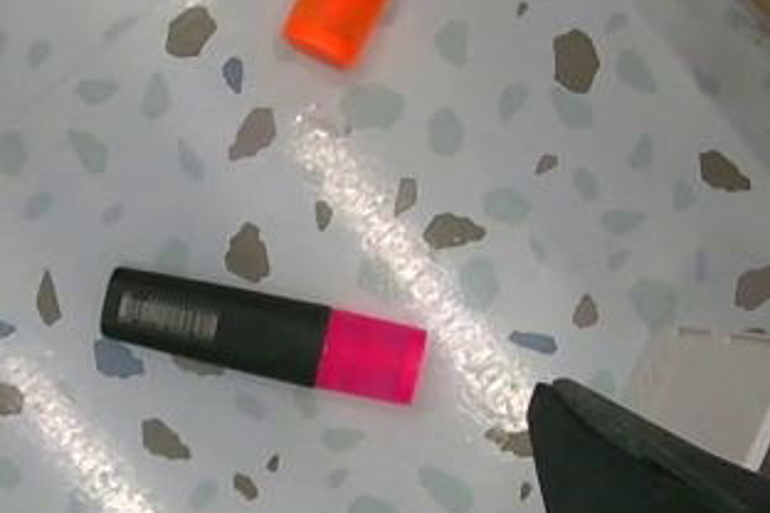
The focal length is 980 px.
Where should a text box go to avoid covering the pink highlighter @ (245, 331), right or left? right
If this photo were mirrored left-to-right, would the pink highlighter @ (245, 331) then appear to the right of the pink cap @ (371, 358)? yes
